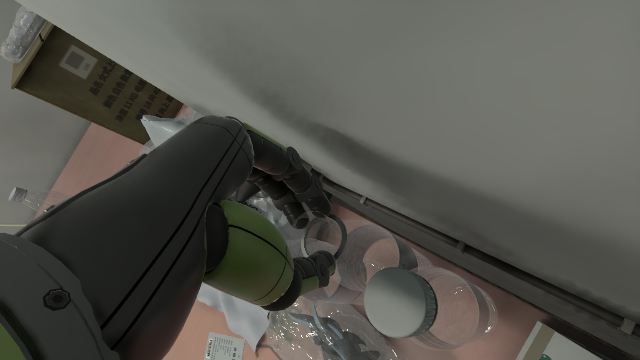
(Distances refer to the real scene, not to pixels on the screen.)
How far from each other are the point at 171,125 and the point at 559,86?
1.568 feet

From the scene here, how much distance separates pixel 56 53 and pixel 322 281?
88.2 cm

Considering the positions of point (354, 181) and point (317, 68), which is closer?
point (317, 68)

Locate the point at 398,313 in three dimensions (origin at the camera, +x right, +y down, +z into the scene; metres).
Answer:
(0.041, 0.070, 0.159)

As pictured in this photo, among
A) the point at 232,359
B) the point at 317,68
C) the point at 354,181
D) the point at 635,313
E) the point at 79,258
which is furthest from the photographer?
the point at 232,359

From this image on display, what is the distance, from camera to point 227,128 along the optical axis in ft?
0.407

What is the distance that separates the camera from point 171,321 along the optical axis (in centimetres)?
7.5

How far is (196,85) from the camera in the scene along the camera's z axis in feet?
0.827

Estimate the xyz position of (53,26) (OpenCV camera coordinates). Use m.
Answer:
(-0.580, -0.334, 0.663)

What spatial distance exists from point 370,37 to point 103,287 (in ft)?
0.248

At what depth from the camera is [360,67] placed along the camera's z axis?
0.256 feet

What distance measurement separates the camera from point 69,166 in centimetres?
134.2

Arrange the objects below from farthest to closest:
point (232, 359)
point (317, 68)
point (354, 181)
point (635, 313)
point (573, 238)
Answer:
point (232, 359), point (354, 181), point (635, 313), point (573, 238), point (317, 68)

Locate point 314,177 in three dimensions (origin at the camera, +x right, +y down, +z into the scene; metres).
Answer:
(-0.003, -0.002, 0.193)

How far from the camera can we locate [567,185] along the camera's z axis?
0.081m

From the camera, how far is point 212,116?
0.132 metres

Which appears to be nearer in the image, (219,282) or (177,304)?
(177,304)

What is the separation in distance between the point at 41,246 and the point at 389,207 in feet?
1.161

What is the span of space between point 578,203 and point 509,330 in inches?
11.56

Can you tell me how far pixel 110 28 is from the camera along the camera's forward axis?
209 millimetres

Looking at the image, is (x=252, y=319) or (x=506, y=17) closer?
(x=506, y=17)

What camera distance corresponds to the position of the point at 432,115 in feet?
0.271

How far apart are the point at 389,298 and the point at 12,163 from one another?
1747 millimetres
